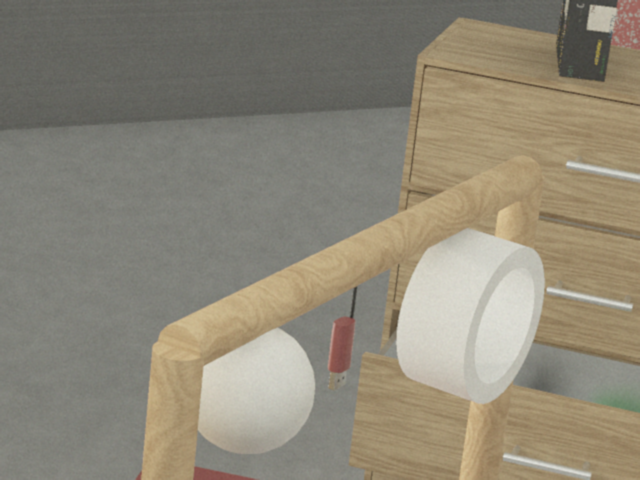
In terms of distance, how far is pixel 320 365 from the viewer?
12.228 feet

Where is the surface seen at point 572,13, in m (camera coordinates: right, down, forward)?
(0.307, -0.275, 2.545)

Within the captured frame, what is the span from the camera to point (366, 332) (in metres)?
3.887

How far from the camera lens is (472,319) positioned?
1268mm

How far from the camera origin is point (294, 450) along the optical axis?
11.173ft

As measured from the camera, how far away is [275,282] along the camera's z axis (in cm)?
113.8

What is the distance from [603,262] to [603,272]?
0.52 inches

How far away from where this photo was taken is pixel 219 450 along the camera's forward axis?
337.7cm

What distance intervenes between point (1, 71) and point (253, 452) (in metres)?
3.645

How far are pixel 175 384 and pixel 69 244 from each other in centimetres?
310.0

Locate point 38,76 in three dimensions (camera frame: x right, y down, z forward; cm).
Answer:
(-63.6, -36.9, 473.1)

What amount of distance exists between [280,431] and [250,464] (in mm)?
2235

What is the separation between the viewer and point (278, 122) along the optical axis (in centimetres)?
500.8

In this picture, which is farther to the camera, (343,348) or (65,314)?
(65,314)

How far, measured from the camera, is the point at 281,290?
3.723ft

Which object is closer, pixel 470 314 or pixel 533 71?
pixel 470 314

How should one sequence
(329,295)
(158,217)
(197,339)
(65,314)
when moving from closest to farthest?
1. (197,339)
2. (329,295)
3. (65,314)
4. (158,217)
